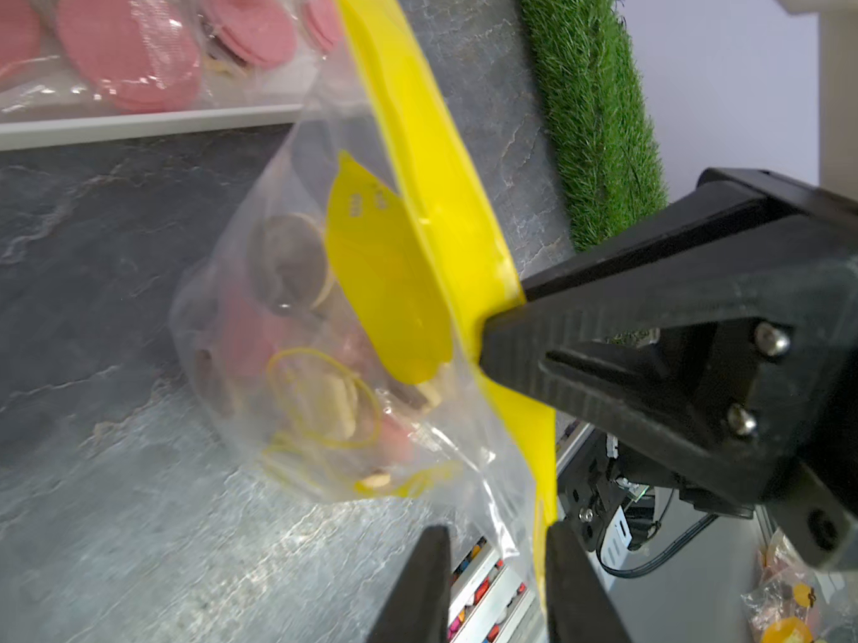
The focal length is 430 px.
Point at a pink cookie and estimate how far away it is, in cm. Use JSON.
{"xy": [128, 43], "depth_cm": 16.6}
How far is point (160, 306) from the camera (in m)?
0.188
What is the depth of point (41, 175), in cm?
16.8
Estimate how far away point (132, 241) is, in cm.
18.4
